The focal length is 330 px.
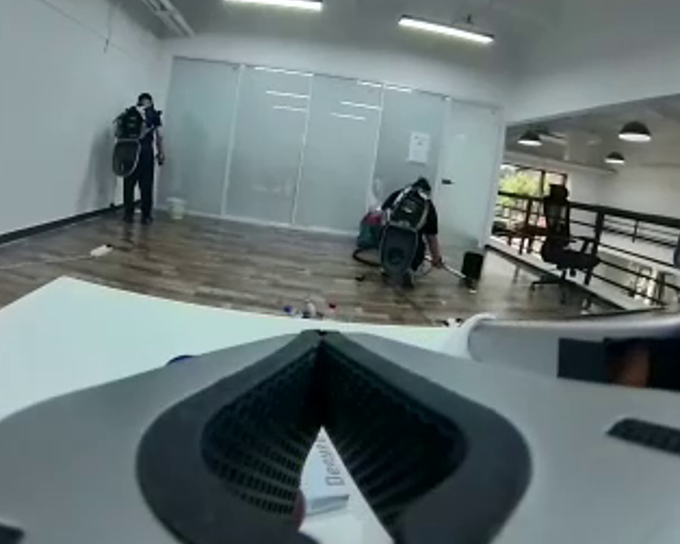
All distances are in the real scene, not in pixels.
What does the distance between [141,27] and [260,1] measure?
5.637 ft

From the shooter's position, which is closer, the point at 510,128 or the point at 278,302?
the point at 278,302

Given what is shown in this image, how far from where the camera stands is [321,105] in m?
4.092

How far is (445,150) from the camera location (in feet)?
14.625

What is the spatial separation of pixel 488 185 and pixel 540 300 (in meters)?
2.341

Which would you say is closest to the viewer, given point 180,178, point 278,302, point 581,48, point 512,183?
point 278,302

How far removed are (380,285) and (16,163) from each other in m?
3.280

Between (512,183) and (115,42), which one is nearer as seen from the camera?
(115,42)

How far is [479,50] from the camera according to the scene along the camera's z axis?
4061mm

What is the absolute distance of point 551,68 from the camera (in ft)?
11.254

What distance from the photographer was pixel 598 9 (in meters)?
2.433

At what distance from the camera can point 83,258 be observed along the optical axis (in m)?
2.131

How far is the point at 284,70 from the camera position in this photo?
3.880 m

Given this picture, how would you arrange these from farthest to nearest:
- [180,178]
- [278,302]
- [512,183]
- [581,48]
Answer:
[512,183] → [180,178] → [581,48] → [278,302]

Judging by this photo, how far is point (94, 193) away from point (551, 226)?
494.2 centimetres

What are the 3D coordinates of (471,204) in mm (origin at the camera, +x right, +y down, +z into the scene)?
(2001, -947, 4752)

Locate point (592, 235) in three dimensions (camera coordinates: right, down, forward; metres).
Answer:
(3.066, -0.278, 3.508)

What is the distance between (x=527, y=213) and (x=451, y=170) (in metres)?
1.256

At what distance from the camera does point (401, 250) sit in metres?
2.973

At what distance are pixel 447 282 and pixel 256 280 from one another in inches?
72.43

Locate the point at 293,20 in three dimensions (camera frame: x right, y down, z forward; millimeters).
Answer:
(-627, -3508, 3664)

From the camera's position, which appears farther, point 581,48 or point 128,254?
point 581,48

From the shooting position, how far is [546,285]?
348.0 centimetres
